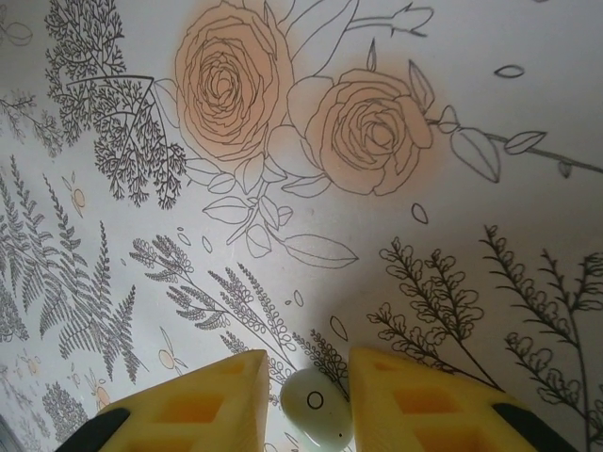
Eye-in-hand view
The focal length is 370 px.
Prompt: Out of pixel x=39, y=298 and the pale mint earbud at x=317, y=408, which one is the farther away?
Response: pixel x=39, y=298

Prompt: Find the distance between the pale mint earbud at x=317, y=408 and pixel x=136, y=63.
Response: 11.3 cm

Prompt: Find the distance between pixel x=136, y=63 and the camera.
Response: 11.2 cm

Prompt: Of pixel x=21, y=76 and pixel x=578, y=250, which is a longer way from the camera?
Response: pixel x=21, y=76

